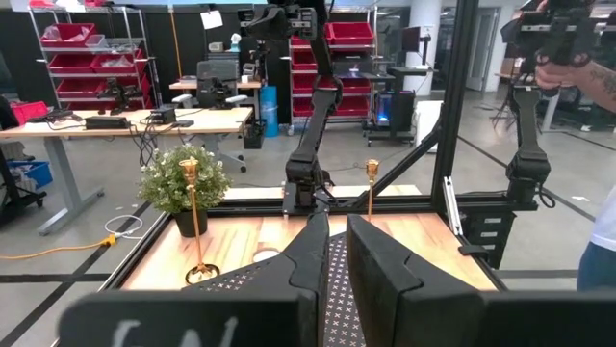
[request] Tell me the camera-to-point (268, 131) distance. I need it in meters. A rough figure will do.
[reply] Approximately 4.3 m.
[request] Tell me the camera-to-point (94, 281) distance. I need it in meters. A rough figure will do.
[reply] Approximately 1.9 m.
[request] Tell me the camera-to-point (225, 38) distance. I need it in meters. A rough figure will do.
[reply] Approximately 4.1 m.
